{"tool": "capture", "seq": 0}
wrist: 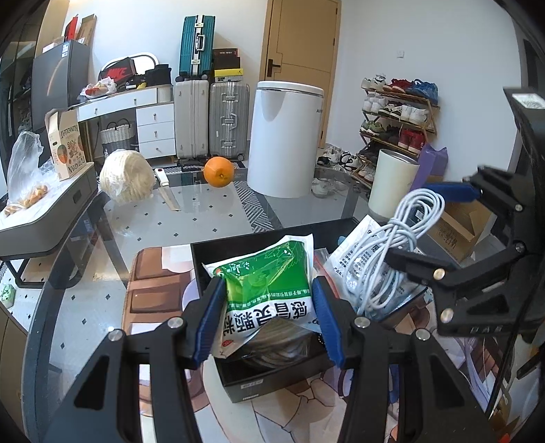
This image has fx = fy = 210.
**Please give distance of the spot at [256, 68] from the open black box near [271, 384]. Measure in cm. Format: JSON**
{"answer_cm": 247.6}

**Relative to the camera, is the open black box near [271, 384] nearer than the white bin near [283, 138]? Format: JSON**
{"answer": true}

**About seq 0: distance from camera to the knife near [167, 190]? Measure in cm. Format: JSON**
{"answer_cm": 40.5}

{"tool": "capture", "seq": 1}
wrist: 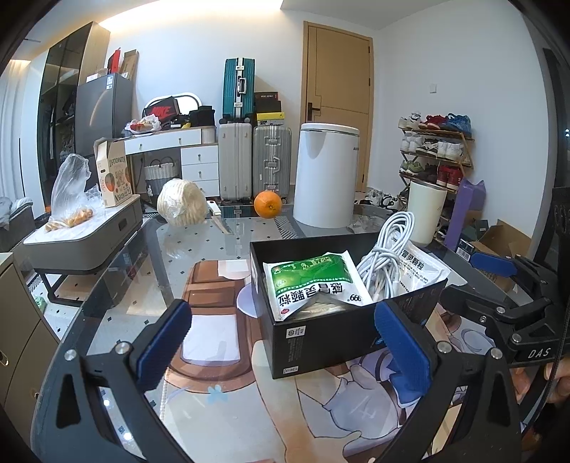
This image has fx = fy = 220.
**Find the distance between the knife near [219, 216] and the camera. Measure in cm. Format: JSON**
{"answer_cm": 50.8}

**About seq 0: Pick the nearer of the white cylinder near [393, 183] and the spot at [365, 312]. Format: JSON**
{"answer": "spot at [365, 312]"}

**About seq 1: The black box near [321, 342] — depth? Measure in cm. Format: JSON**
{"answer_cm": 14.3}

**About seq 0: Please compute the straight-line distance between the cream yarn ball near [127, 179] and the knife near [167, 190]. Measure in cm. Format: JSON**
{"answer_cm": 9.8}

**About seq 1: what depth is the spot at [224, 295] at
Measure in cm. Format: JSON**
{"answer_cm": 25.7}

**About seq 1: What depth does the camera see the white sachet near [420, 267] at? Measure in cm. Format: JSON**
{"answer_cm": 19.0}

